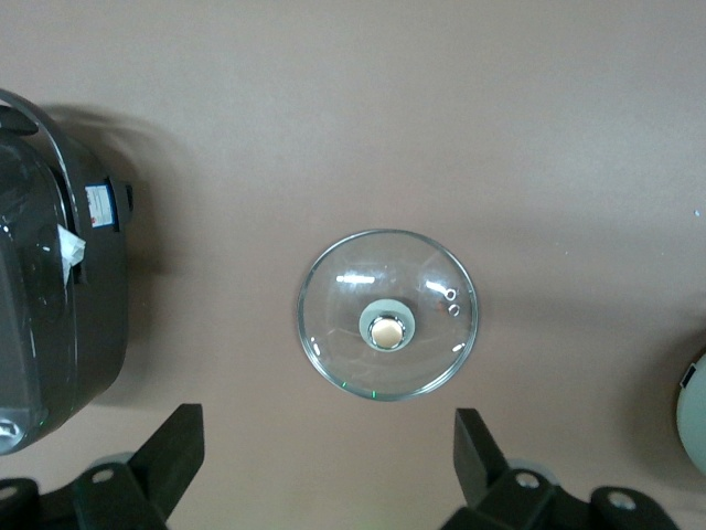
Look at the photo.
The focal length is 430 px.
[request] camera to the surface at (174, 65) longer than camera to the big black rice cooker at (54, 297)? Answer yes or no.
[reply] yes
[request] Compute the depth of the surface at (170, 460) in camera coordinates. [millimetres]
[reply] 124 mm
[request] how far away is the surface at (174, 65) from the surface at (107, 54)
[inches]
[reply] 3.4 in
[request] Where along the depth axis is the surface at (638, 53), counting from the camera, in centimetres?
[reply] 49.0 cm
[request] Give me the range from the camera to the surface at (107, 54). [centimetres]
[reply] 52.5 cm
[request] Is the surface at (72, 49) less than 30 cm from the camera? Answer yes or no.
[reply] no
